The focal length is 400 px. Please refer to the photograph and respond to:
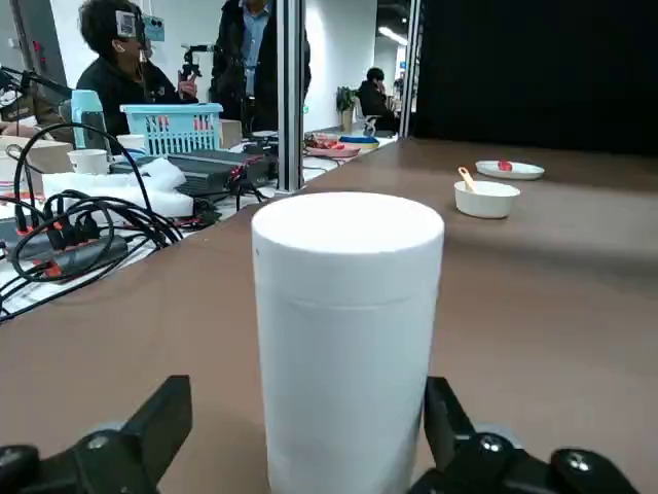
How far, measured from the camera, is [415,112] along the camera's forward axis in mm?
1832

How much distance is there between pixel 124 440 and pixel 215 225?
57.6 cm

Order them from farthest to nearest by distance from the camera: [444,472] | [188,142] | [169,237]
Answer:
[188,142] → [169,237] → [444,472]

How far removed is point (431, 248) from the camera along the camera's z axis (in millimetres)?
112

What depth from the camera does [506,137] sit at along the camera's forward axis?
1.71 meters

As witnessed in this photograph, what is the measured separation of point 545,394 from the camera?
30.6 centimetres

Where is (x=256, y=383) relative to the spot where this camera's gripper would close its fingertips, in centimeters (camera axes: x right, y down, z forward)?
(-5.0, 5.2, 15.5)

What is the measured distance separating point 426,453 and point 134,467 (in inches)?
8.61

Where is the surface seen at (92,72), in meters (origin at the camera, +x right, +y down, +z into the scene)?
(-0.905, -0.682, 1.497)

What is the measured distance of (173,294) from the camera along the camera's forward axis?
438mm

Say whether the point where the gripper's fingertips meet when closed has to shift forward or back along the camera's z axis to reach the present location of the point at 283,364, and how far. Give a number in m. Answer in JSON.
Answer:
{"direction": "back", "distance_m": 0.034}

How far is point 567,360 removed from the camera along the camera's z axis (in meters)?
0.35

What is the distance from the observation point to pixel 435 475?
0.254 feet

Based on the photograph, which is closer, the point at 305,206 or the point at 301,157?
the point at 305,206

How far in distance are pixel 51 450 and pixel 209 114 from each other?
3.622 feet

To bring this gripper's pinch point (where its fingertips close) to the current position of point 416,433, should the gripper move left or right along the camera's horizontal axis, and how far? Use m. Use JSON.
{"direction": "right", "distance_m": 0.039}

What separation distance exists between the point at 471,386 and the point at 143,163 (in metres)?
0.78

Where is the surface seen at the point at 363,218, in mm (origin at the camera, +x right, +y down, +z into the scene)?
(10, -10, 122)

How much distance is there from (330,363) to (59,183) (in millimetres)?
639

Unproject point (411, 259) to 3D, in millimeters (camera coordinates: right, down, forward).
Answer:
(22, 2, 108)

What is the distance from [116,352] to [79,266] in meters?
0.18

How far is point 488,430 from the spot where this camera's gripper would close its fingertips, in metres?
0.18

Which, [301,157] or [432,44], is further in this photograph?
[432,44]

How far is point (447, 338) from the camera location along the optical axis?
0.37 metres

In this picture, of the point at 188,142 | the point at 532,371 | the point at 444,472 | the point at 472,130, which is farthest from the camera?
the point at 472,130

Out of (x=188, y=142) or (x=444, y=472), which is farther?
(x=188, y=142)

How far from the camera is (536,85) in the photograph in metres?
1.60
